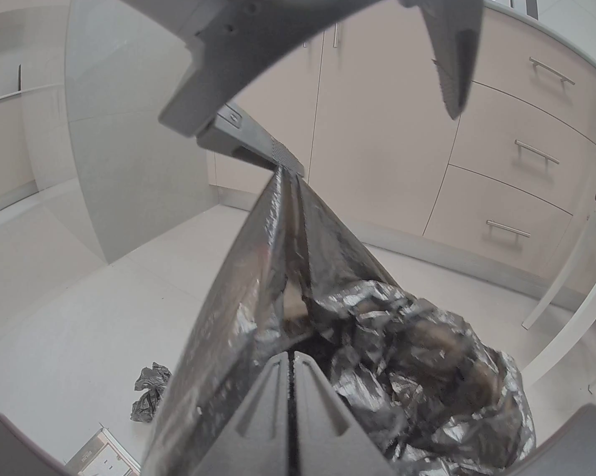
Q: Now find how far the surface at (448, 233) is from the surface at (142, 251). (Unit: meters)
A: about 0.936 meters
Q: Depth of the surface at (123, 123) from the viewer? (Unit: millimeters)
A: about 426 millimeters
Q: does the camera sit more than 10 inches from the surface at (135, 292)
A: yes
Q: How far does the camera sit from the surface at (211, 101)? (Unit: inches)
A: about 2.5 inches
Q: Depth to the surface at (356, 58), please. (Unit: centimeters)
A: about 45.2 centimeters
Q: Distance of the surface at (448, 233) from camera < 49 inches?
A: yes
